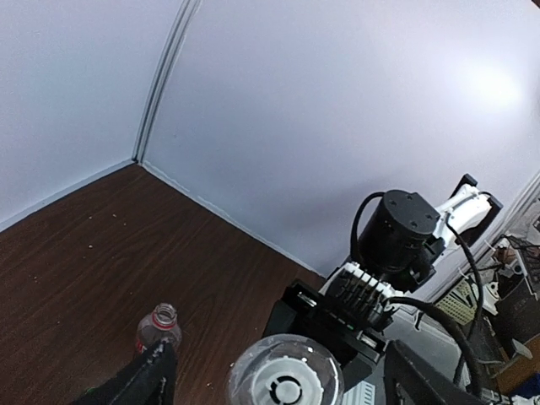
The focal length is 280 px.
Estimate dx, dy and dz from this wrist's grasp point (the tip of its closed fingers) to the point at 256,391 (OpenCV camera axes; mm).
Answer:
(-10, 22, 8)

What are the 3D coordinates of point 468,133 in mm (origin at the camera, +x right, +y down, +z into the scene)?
(458, -186, 559)

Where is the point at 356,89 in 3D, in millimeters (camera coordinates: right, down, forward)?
(182, -283, 600)

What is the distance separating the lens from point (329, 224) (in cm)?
75.7

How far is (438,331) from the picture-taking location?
0.783 m

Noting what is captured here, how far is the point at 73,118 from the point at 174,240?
0.365m

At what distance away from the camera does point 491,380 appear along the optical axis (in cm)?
149.3

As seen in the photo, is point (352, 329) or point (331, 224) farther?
point (331, 224)

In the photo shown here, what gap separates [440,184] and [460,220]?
0.323 metres

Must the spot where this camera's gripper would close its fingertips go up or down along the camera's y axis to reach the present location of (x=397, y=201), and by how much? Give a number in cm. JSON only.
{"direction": "up", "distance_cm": 6.2}

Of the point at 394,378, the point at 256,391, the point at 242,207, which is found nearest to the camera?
the point at 394,378

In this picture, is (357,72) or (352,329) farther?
(357,72)

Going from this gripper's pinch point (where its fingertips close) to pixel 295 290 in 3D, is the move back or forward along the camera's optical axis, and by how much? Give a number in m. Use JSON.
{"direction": "forward", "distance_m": 0.137}

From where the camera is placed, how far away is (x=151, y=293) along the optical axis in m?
0.483

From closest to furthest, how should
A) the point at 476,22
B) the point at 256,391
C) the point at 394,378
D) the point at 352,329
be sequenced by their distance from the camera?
the point at 394,378
the point at 256,391
the point at 352,329
the point at 476,22

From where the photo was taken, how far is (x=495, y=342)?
148.1 centimetres

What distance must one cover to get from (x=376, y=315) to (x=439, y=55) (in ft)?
2.079

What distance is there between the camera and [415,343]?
27.22 inches

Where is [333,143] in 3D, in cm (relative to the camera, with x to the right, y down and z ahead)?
(13.6, -16.4, 66.9)

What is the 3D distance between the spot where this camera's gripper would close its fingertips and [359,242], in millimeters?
187

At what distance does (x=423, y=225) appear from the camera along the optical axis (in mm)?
221

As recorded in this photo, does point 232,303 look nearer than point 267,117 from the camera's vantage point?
Yes

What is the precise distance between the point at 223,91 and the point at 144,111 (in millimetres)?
254

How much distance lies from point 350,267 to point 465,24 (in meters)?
0.667

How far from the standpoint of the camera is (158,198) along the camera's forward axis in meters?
0.704

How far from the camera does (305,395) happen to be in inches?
3.96

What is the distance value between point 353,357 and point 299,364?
0.346 ft
